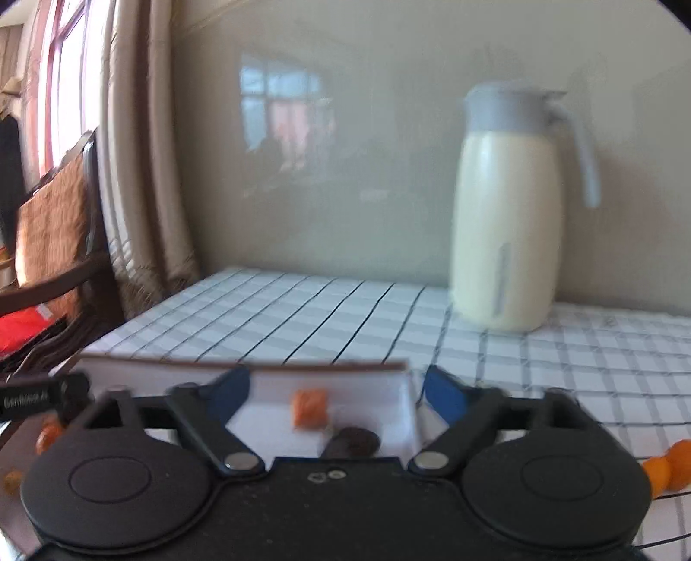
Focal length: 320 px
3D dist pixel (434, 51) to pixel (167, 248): 59.5 centimeters
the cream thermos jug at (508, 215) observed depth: 28.5 centimeters
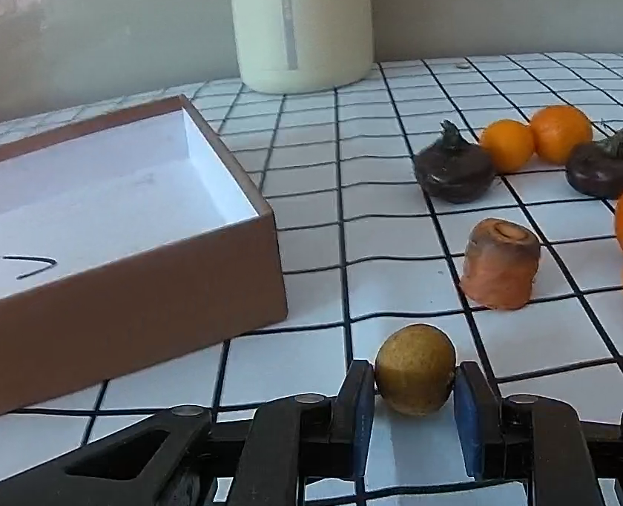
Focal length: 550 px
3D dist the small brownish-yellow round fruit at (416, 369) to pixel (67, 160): 30.4 centimeters
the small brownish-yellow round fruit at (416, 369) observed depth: 14.0 centimeters
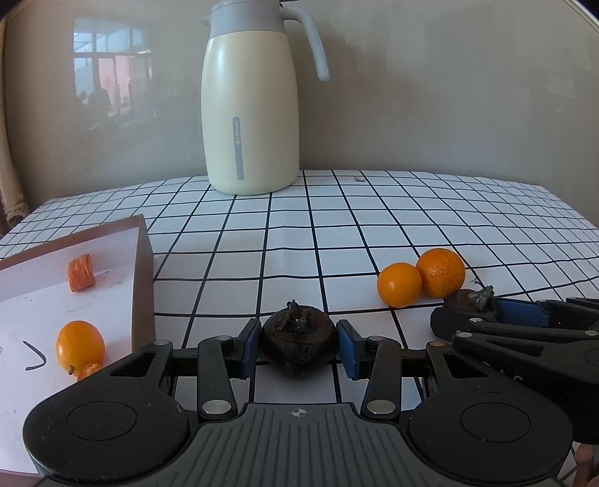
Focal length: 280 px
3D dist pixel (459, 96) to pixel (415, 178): 19.3 centimeters
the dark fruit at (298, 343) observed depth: 12.5 centimeters
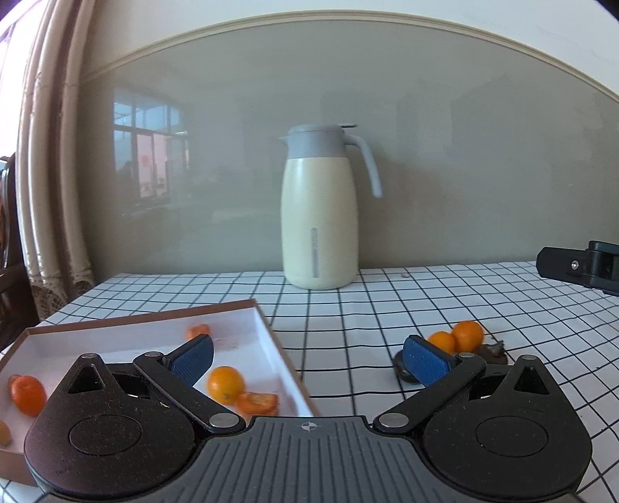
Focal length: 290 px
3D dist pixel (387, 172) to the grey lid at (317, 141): 18.3 centimeters
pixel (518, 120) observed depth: 47.6 centimeters
